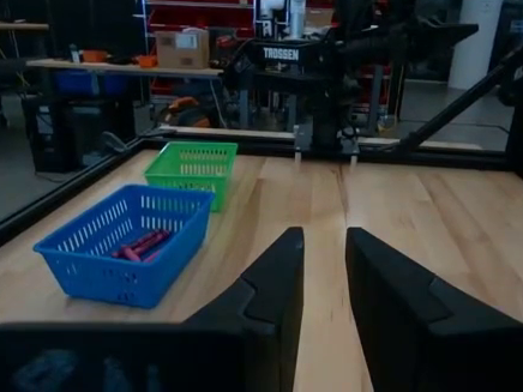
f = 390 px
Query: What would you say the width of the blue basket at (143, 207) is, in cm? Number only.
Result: 13.5
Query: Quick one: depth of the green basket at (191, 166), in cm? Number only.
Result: 63.8
